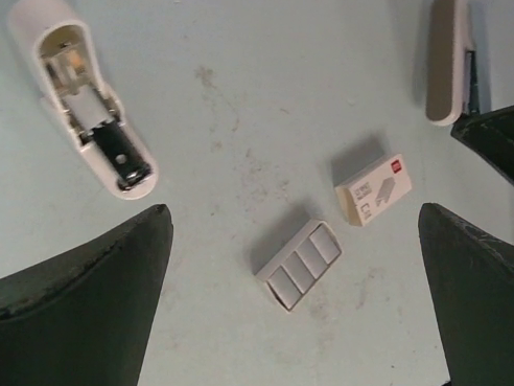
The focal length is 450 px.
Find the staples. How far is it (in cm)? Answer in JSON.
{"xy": [300, 266], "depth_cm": 28.1}
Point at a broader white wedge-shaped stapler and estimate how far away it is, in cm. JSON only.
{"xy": [80, 95], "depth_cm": 20.4}
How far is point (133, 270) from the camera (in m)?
0.11
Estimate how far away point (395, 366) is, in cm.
34.8
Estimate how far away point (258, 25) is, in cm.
27.6
